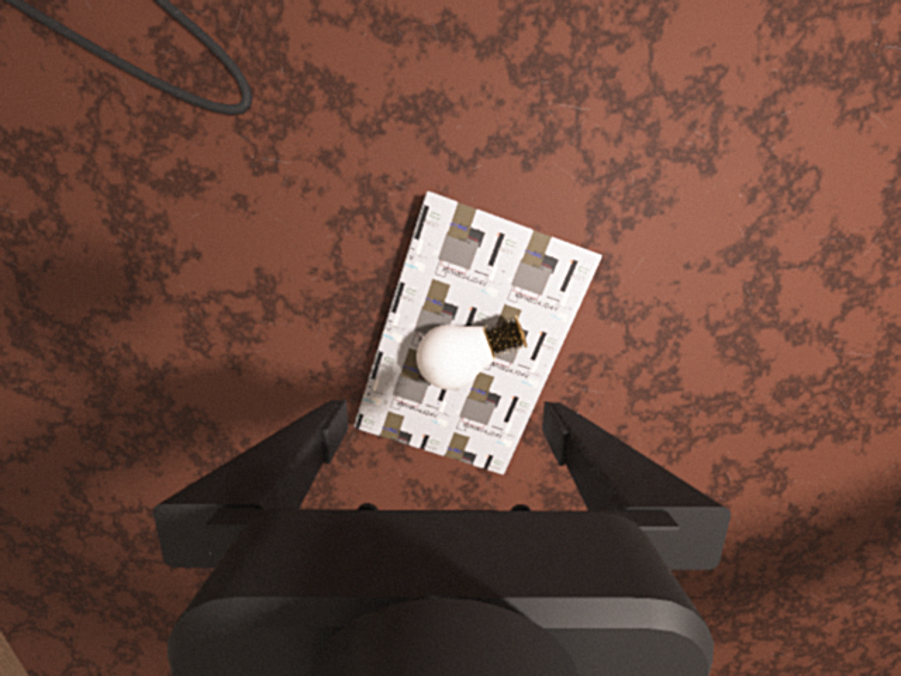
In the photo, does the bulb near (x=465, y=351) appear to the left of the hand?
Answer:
No.
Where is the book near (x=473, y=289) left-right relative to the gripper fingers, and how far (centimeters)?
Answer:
I'd say 2.1 cm right.
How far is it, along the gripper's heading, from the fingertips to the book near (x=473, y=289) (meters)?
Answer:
Around 0.140 m forward.
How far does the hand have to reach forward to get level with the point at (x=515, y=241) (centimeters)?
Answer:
13.9 cm in the pointing direction.
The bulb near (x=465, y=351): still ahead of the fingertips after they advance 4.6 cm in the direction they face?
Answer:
Yes.
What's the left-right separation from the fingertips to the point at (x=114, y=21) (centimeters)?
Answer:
Just about 22.7 cm left.
